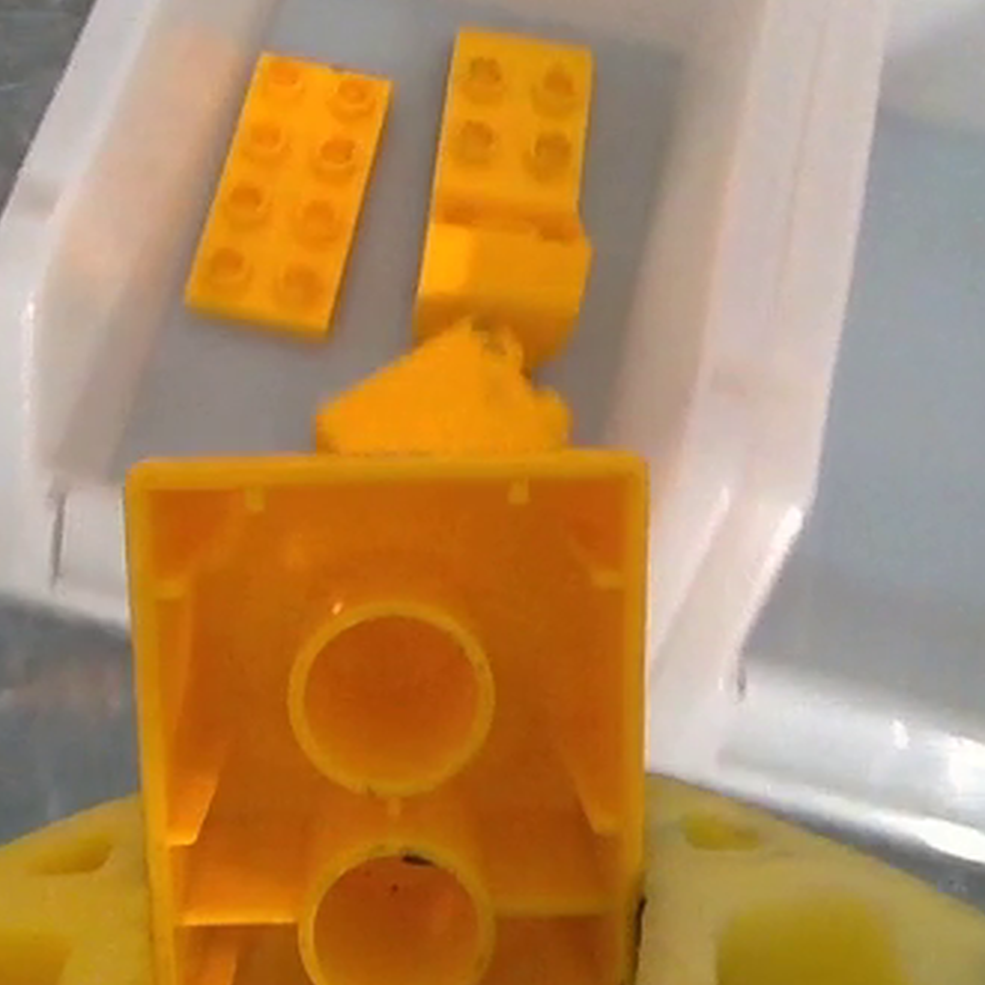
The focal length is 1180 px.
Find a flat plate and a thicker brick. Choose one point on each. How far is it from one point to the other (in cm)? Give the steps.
Flat plate: at (291, 192), depth ≈ 25.9 cm
Thicker brick: at (514, 192), depth ≈ 25.1 cm
Difference across the image ≈ 4.9 cm
Depth difference = 25.9 - 25.1 = 0.8 cm
Total distance = sqrt(difference across the image^2 + depth difference^2) = sqrt(4.9^2 + 0.8^2) = 5.0 cm
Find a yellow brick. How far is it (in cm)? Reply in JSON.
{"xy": [392, 714], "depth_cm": 7.8}
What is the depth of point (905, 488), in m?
0.259
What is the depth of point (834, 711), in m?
0.200
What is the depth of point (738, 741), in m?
0.205
